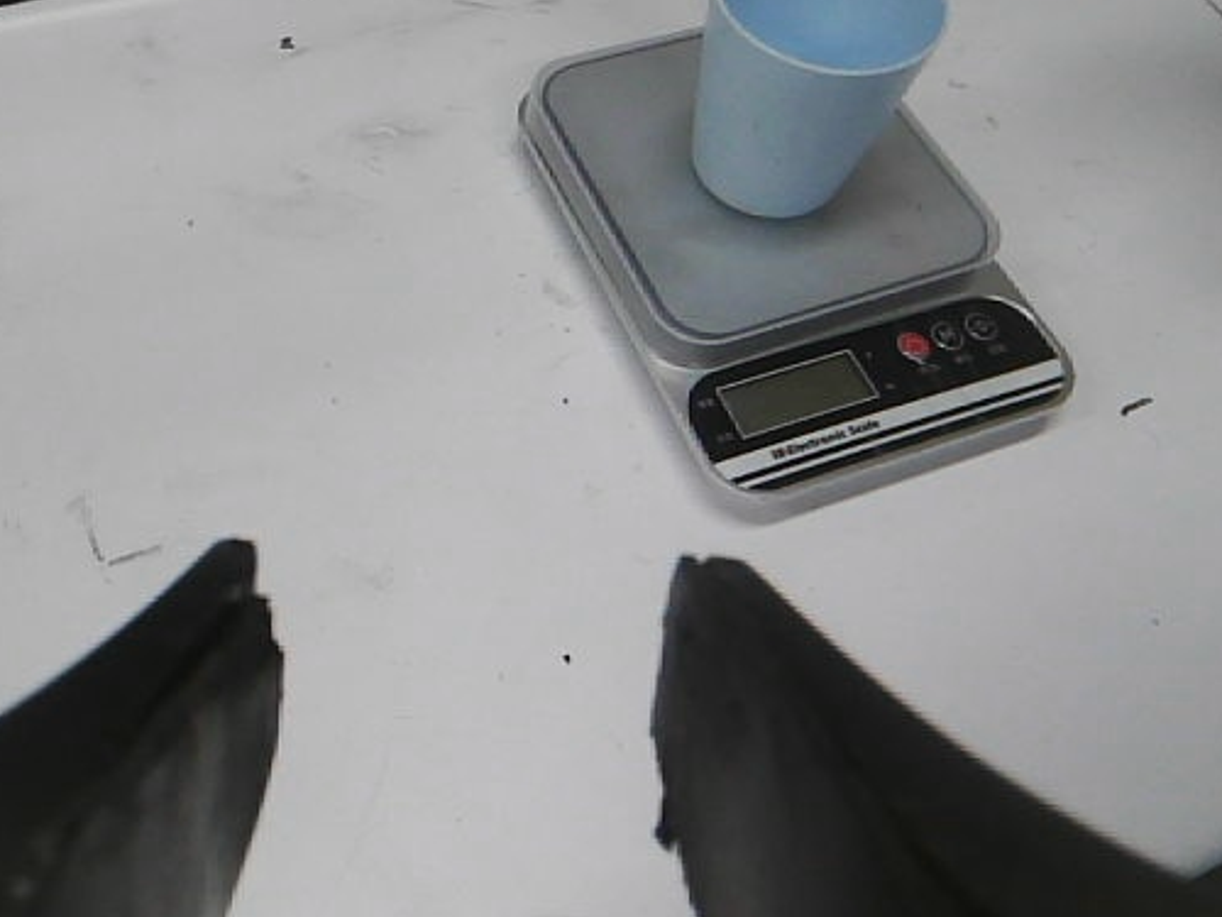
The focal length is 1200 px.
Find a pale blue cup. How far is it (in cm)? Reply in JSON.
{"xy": [824, 20], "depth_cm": 42.5}
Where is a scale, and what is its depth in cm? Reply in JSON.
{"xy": [837, 350], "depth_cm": 42.8}
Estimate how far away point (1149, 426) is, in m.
0.446
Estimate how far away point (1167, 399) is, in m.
0.453
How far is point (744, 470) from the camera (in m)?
0.398
